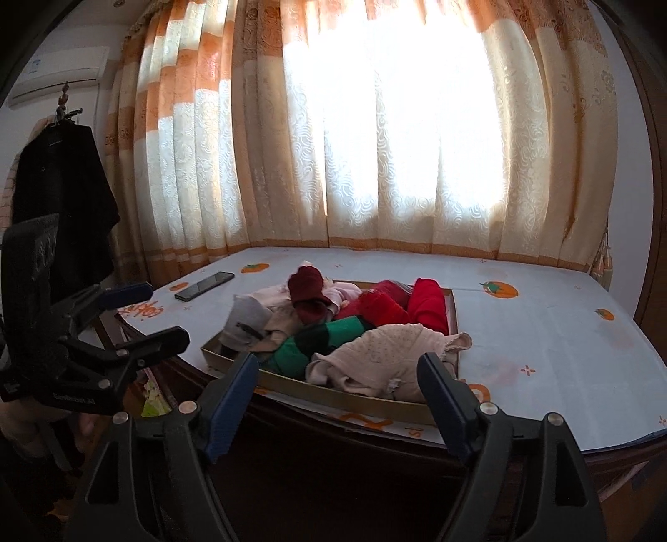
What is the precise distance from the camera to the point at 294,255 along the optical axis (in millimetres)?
730

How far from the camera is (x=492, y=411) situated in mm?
65

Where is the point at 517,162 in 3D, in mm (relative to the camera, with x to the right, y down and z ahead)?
(465, -305, 467)

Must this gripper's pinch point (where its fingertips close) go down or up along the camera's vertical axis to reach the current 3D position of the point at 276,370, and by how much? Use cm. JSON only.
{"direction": "down", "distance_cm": 6.1}

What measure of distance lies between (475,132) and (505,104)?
12.9 cm

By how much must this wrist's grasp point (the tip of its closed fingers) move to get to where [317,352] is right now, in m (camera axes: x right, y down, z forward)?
(-0.018, 0.036, 0.134)

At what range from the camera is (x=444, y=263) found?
0.565 meters

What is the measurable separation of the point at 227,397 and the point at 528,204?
73.1 centimetres

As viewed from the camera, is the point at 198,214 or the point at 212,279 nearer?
the point at 212,279

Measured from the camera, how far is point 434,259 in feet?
1.948

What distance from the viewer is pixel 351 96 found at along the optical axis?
58.4 cm

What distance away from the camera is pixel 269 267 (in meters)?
0.636

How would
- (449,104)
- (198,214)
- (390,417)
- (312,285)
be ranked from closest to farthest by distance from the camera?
1. (390,417)
2. (312,285)
3. (449,104)
4. (198,214)

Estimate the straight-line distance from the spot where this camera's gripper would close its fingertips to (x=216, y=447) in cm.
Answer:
7.8

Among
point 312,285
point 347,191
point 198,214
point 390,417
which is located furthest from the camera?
point 198,214

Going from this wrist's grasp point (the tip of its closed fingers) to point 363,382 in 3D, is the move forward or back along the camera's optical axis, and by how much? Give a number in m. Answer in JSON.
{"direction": "forward", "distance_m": 0.105}

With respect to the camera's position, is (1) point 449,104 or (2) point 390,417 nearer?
(2) point 390,417

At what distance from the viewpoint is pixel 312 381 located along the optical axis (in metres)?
0.243

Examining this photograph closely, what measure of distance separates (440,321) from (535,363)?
0.134 meters

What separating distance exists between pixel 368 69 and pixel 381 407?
0.784 metres

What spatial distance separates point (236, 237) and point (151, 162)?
699 millimetres

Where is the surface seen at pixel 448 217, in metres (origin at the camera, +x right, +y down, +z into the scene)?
(0.313, -0.181, 0.631)

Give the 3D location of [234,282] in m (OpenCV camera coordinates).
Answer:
(-0.223, -0.004, 0.551)

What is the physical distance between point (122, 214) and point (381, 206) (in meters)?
1.519

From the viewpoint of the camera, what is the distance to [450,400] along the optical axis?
0.078 metres

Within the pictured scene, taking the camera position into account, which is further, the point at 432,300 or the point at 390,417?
the point at 432,300

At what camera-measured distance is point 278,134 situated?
721 mm
